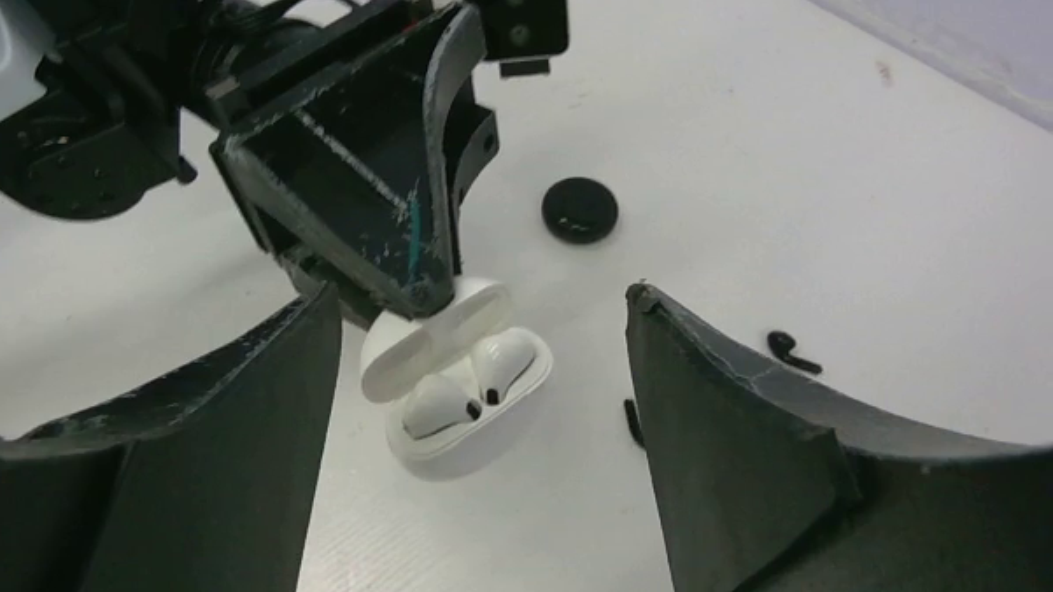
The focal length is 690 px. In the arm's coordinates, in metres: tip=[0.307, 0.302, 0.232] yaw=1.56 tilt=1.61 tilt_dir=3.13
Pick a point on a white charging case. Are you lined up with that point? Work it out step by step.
White charging case: at (405, 349)
Spot straight below the gripper: (487, 377)
Offset right in the picture ≈ -0.021 m
Offset up in the picture ≈ 0.002 m
Picture right, in the arm's axes = (cos(yaw), sin(yaw)) = (cos(1.56), sin(1.56)) = (0.011, 1.000)
Picture up, in the arm's axes = (-sin(yaw), cos(yaw)) = (-1.000, 0.011)
Move = offset right × picture right + offset up × picture up = -0.021 × (0.011, 1.000) + 0.002 × (-1.000, 0.011) = (-0.002, -0.021) m
Target = tip + move = (0.307, 0.302) + (-0.002, -0.021) = (0.305, 0.281) m
Length of the move = √((-0.002)² + (-0.021)²) = 0.021 m
Lined up (within 0.02 m)? 0.021 ≥ 0.02, so no
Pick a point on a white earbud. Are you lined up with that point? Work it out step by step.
White earbud: at (440, 405)
Spot straight below the gripper: (487, 377)
Offset right in the picture ≈ -0.012 m
Offset up in the picture ≈ -0.009 m
Picture right, in the arm's axes = (cos(yaw), sin(yaw)) = (cos(1.56), sin(1.56)) = (0.011, 1.000)
Picture up, in the arm's axes = (-sin(yaw), cos(yaw)) = (-1.000, 0.011)
Move = offset right × picture right + offset up × picture up = -0.012 × (0.011, 1.000) + (-0.009) × (-1.000, 0.011) = (0.009, -0.012) m
Target = tip + move = (0.307, 0.302) + (0.009, -0.012) = (0.316, 0.290) m
Length of the move = √(0.009² + (-0.012)²) = 0.015 m
Lined up (within 0.02 m)? 0.015 < 0.02, so yes
